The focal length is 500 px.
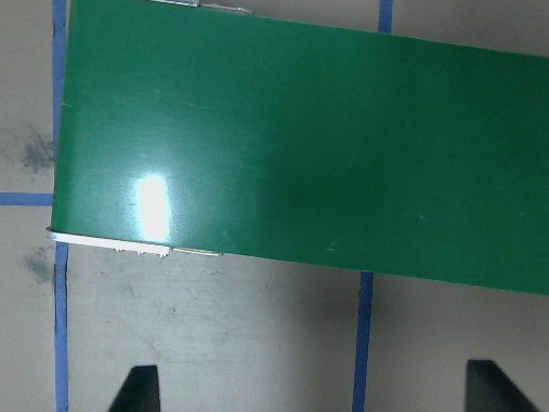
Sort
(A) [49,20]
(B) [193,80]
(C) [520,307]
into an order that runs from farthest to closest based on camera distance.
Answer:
(C) [520,307] → (A) [49,20] → (B) [193,80]

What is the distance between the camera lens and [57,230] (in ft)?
1.050

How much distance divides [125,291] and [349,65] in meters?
0.243

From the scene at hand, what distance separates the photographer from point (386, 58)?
0.314 m

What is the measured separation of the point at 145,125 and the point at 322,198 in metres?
0.121

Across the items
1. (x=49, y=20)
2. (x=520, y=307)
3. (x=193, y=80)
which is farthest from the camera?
(x=520, y=307)

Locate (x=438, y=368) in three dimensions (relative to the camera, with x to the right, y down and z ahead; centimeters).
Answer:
(13.3, 13.2, 41.3)

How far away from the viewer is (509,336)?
0.410 meters

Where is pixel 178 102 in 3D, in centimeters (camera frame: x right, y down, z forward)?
(-6.0, -6.5, 31.2)

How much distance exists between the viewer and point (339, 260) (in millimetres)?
325

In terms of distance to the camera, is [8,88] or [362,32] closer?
[362,32]

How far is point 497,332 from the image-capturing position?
409 millimetres

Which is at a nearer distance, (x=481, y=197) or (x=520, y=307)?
(x=481, y=197)

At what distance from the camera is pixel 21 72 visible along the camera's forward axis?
0.374 meters

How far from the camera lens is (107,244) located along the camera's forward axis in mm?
320

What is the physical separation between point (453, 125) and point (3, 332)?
37.4 centimetres

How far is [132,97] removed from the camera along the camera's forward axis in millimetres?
311

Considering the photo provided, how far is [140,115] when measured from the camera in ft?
1.025

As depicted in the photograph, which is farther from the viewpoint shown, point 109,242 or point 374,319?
point 374,319

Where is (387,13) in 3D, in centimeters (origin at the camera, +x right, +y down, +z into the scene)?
(8.4, -14.5, 37.2)

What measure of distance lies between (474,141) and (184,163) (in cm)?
18.7

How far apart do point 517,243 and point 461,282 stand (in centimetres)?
4.4

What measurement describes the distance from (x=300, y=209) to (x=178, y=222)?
7.9cm
